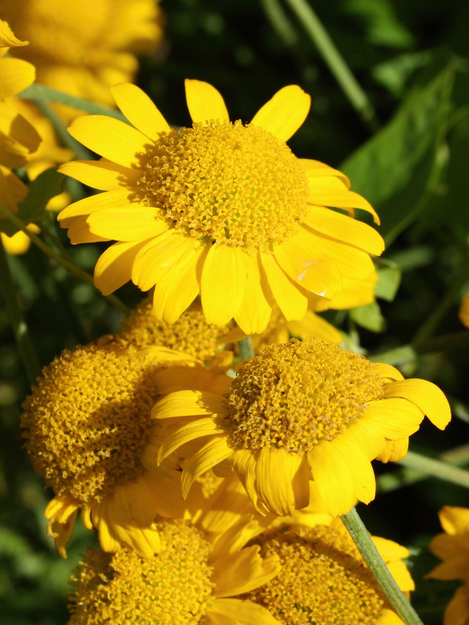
gripper opening for the golden disc floret near (226,184) (mm): 17
gripper opening for the yellow daisy flower near (216,210) (mm): 34
Euclidean distance the green leaf near (403,156) to the yellow daisy flower near (216,210) (mm): 57
the yellow petal near (253,296) distance from lens (mm): 118
